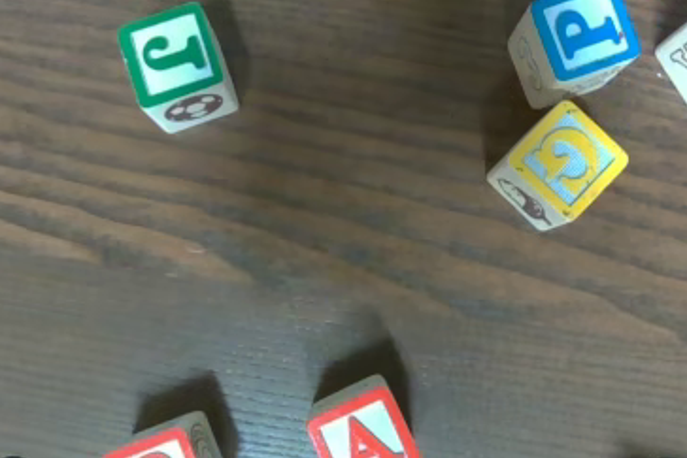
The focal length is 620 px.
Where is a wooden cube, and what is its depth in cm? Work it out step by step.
Pixel: (565, 163)
Edges: (519, 208), (599, 128)
Apparent size = √((599 − 519)² + (208 − 128)²) = 113 px
Physical size ≈ 3.6 cm
Distance from the camera = focal length × physical size ÷ apparent size = 620 × 3.6 ÷ 113 = 19.8 cm
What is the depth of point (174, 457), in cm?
19.9
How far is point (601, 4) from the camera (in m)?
0.202
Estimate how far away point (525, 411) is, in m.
0.228
